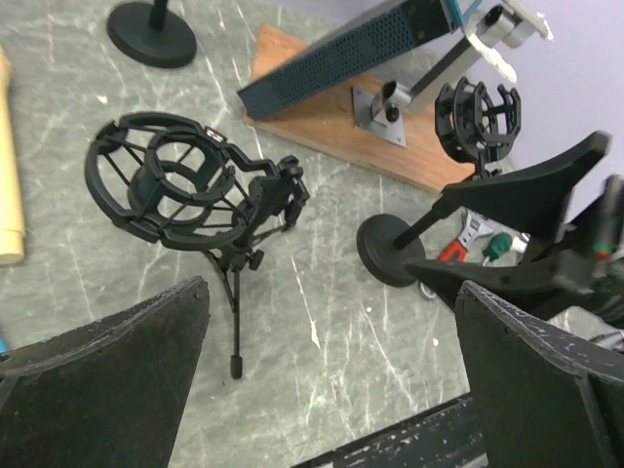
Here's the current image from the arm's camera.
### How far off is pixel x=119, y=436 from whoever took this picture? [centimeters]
9.5 centimeters

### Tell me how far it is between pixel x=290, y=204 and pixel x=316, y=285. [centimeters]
18.4 centimeters

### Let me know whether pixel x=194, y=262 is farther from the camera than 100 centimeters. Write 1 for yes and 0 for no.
0

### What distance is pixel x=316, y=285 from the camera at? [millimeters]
508 millimeters

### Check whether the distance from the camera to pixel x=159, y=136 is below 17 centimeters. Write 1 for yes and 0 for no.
0

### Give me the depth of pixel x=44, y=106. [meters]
0.466 meters

